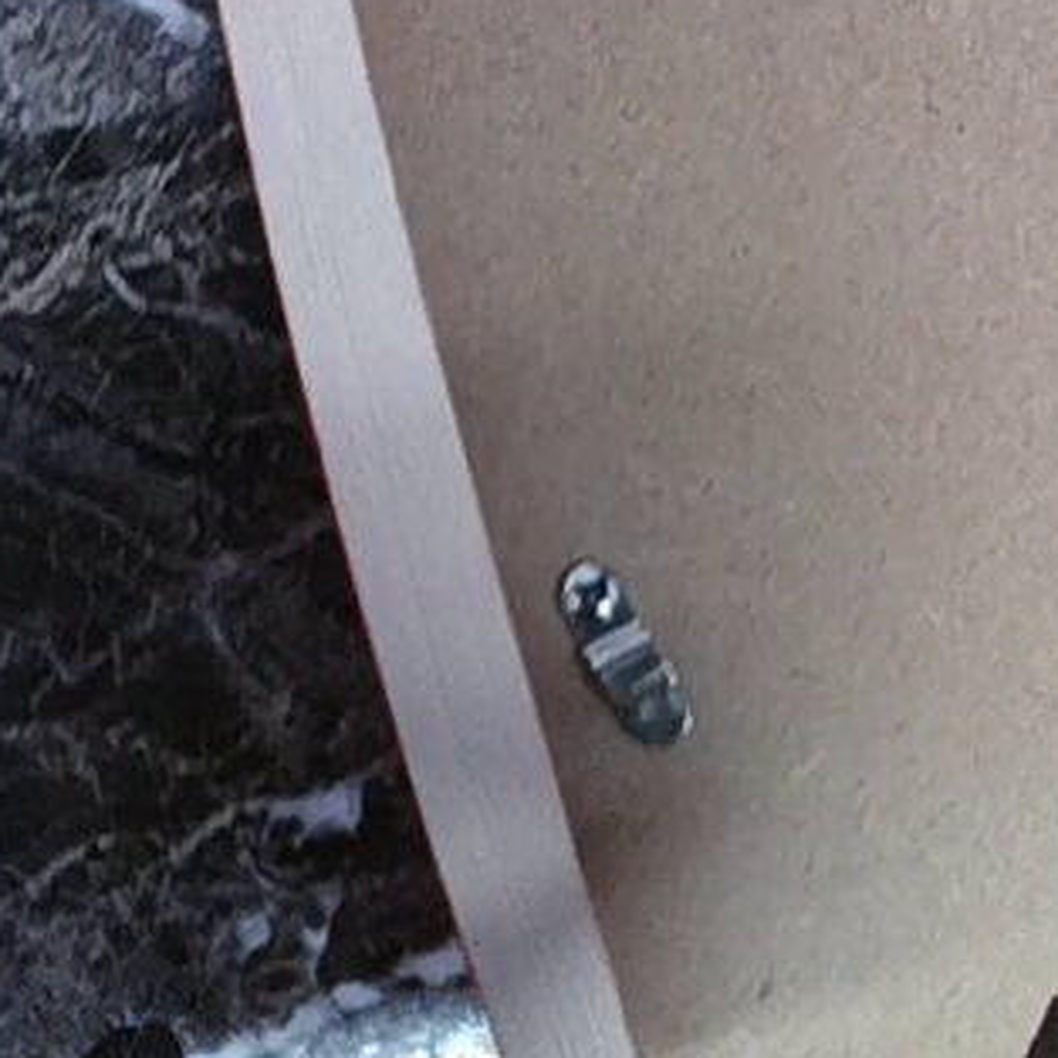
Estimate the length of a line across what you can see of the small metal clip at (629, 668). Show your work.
True size ≈ 2.5 cm
Endpoints: (567, 569), (675, 741)
Apparent size = √((675 − 567)² + (741 − 569)²) = 203 px
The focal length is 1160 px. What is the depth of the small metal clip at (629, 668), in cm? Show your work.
Distance = focal length × true size ÷ apparent size = 1160 × 2.5 ÷ 203 = 14.3 cm
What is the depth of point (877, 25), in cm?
15.0
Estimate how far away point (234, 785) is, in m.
0.136
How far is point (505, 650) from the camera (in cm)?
13.1
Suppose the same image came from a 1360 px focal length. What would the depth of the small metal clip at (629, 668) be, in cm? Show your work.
Distance = focal length × true size ÷ apparent size = 1360 × 2.5 ÷ 203 = 16.7 cm
